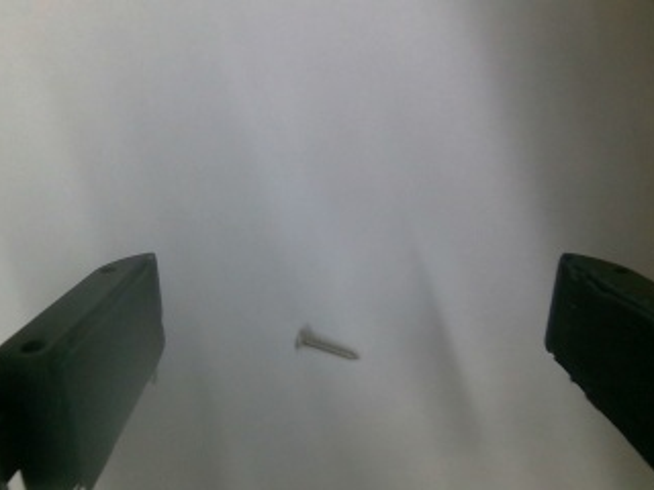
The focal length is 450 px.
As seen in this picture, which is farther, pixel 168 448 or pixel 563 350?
pixel 168 448

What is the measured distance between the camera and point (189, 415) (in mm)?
168

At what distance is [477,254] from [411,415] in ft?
0.216

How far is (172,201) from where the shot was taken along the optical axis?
16.4cm

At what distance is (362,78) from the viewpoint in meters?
0.162

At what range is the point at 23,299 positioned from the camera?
0.165 metres

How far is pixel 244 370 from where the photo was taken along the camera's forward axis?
168 mm

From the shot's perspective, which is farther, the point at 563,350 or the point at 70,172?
the point at 70,172

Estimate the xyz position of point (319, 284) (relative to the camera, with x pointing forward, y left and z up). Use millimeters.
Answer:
(166, 3, -15)

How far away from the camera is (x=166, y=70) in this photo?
6.33 inches

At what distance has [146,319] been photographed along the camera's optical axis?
89 mm

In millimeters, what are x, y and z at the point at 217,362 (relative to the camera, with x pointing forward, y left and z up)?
(167, 42, -45)

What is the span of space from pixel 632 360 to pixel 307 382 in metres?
0.115

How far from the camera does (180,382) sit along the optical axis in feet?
0.550

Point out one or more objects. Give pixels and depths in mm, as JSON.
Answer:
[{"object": "small silver screw", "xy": [325, 344], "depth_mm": 168}, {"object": "white table", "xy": [291, 131], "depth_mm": 163}]

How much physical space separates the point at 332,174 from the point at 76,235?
99 mm
